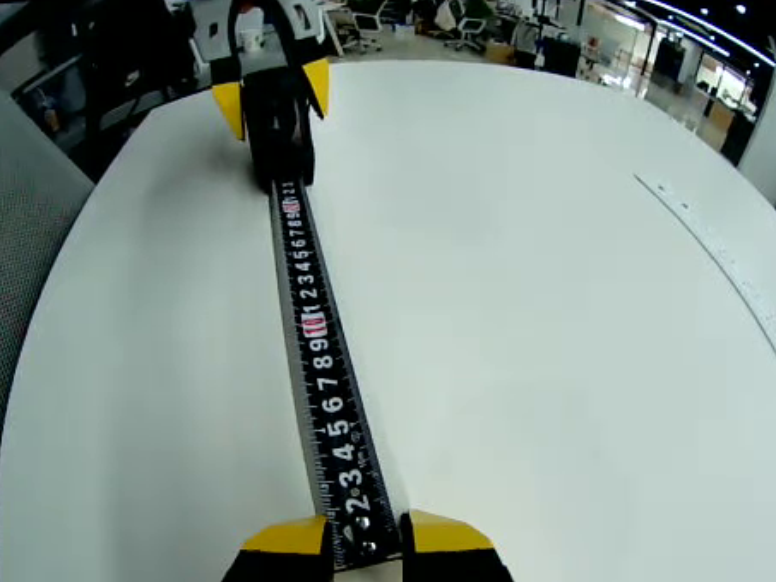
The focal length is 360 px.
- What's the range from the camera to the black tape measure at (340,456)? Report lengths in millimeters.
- Roughly 128 millimeters from the viewpoint.
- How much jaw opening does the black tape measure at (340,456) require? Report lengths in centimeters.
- About 2.5 centimeters.
